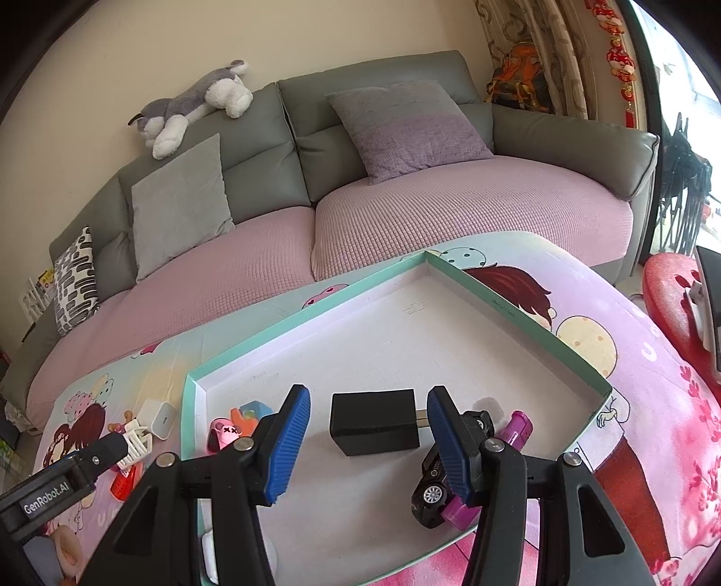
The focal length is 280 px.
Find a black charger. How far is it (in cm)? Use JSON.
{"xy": [374, 426], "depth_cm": 14.6}
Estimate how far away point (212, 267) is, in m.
0.54
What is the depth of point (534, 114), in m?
0.65
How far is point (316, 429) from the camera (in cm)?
19.8
